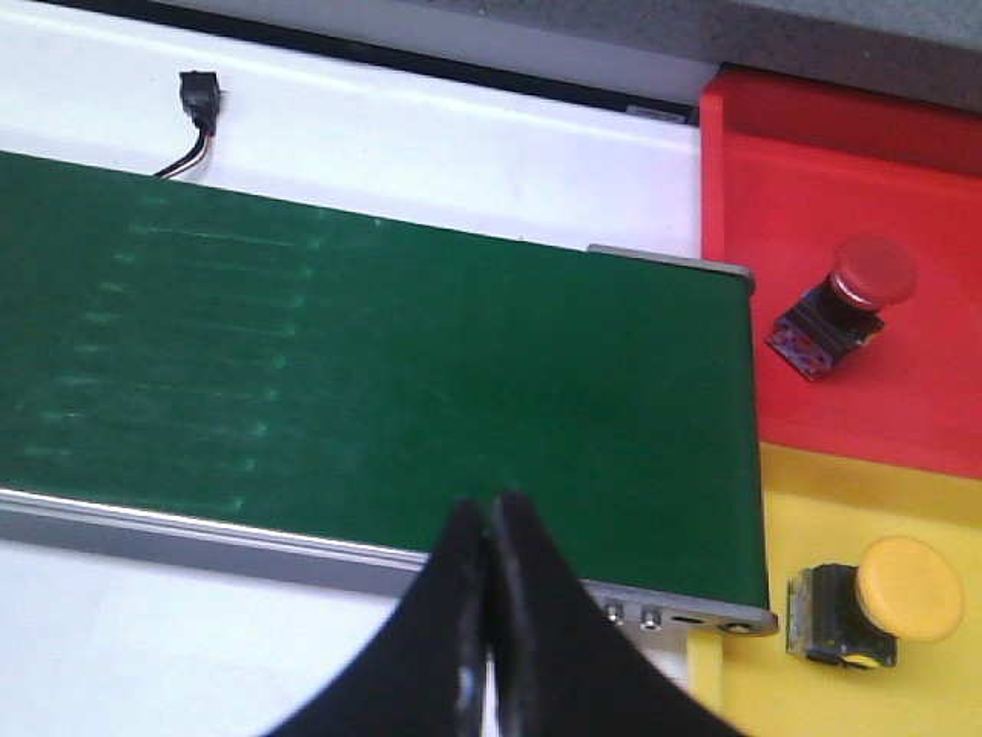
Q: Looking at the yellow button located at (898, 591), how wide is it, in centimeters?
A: 3.8 centimeters
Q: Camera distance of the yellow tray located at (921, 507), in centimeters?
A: 36.5 centimeters
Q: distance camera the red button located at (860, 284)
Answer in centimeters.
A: 34.6 centimeters
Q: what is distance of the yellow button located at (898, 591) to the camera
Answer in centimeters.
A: 27.4 centimeters
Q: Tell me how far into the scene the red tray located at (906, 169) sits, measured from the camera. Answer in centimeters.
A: 49.3 centimeters
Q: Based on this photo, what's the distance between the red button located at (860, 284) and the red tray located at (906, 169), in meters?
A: 0.198 meters
